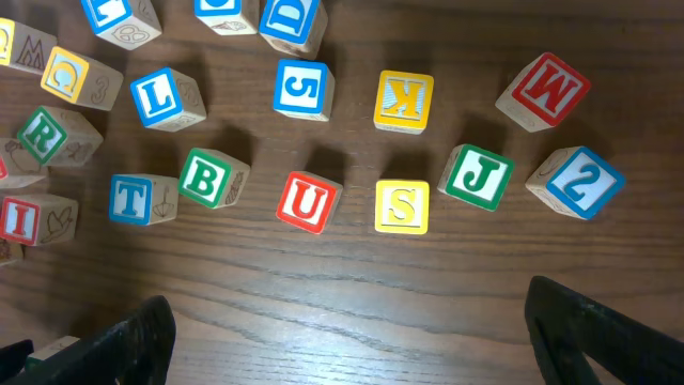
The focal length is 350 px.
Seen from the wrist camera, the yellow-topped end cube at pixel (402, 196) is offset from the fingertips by 36 mm right.
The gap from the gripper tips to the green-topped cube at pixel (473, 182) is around 129 mm.
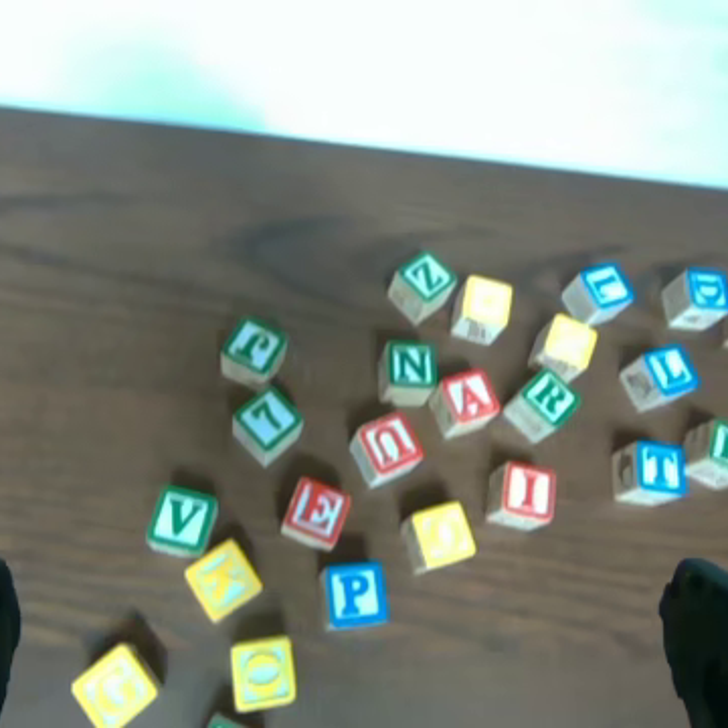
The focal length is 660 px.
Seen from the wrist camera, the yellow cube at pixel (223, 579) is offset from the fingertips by 56 mm left.
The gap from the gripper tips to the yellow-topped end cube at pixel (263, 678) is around 259 mm.
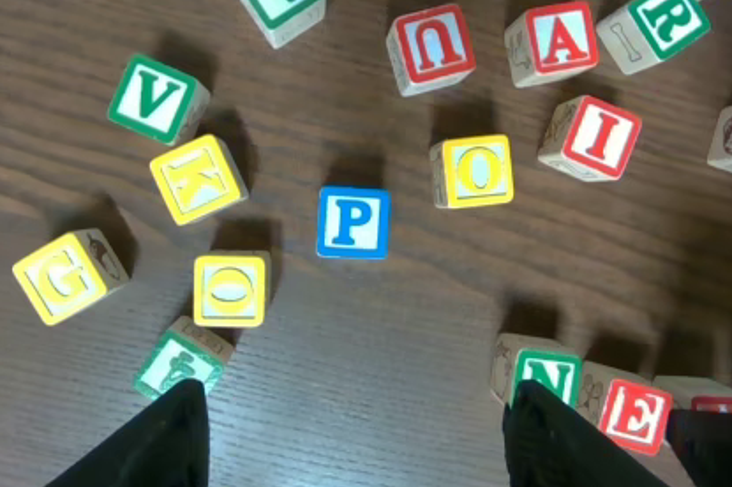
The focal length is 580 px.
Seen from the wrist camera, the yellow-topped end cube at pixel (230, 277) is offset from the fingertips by 51 mm left.
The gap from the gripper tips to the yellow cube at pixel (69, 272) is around 185 mm.
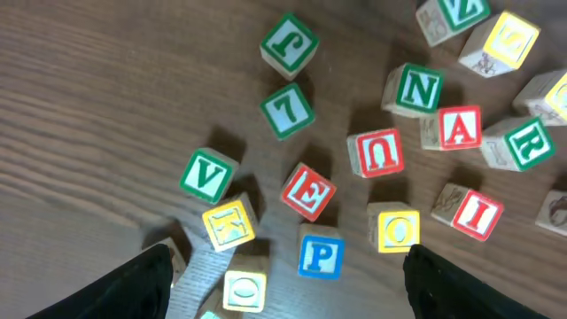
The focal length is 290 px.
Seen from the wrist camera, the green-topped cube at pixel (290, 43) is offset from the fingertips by 4 mm right.
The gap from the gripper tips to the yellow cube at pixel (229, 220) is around 115 mm.
